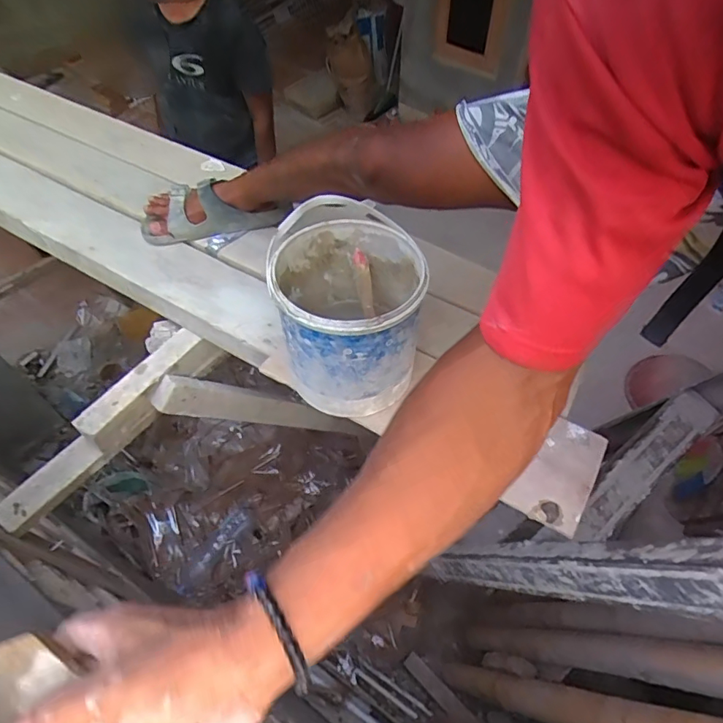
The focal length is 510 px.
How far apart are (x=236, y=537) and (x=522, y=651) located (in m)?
0.913

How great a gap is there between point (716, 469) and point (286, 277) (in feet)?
6.105

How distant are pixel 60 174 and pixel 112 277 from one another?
0.280 m

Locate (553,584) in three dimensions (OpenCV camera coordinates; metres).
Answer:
(0.275, 0.319, 0.724)

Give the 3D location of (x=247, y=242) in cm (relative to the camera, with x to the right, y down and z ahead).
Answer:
(-19.7, -20.8, 88.0)

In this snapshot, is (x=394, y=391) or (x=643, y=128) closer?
(x=643, y=128)

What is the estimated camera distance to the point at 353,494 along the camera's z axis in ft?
0.998

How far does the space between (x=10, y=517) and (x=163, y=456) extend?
1281 millimetres

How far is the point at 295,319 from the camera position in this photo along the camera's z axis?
0.546m

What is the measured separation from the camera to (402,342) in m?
0.589

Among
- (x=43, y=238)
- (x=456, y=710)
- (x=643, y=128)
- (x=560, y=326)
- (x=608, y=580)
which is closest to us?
(x=643, y=128)

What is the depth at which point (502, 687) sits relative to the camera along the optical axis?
1.204 meters

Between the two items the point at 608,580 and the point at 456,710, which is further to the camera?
the point at 456,710

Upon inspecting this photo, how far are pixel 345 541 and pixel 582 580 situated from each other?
50.4 centimetres

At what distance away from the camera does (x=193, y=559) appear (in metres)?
1.656

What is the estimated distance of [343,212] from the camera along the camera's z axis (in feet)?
2.015

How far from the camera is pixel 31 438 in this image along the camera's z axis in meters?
1.929

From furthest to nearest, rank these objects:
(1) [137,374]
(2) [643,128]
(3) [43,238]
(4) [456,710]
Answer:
(4) [456,710] > (3) [43,238] > (1) [137,374] > (2) [643,128]

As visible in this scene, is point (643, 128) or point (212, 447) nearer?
point (643, 128)

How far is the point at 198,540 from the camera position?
5.585 feet

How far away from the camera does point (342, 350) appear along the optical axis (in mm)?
561

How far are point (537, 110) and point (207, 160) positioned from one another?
0.890 meters

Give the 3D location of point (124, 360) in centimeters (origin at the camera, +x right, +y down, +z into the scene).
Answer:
(-105.7, -0.5, 225.8)
